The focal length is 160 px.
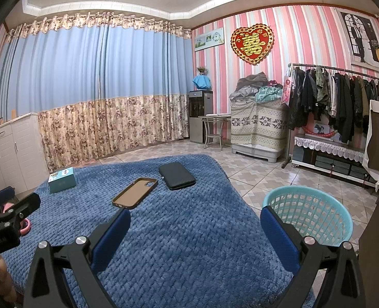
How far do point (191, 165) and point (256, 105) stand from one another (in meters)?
1.750

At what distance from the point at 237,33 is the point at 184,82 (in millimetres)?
1507

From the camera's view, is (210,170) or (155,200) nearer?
(155,200)

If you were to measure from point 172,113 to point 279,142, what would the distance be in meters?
2.033

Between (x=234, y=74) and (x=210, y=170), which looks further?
(x=234, y=74)

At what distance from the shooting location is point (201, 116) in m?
2.925

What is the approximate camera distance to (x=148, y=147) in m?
2.863

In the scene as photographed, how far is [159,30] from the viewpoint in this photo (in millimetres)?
2400

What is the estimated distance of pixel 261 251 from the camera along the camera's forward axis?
20.8cm

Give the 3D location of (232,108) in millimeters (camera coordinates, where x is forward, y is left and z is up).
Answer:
(2221, -630, 670)

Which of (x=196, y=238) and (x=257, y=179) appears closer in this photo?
(x=196, y=238)

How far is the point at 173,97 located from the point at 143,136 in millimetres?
971

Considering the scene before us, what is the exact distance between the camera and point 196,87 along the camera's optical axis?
2.992 meters

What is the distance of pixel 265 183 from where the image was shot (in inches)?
56.17

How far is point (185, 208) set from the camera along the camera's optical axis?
349 mm

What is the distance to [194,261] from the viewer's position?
21.0 centimetres

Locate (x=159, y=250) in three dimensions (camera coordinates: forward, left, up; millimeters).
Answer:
(233, 54, -165)
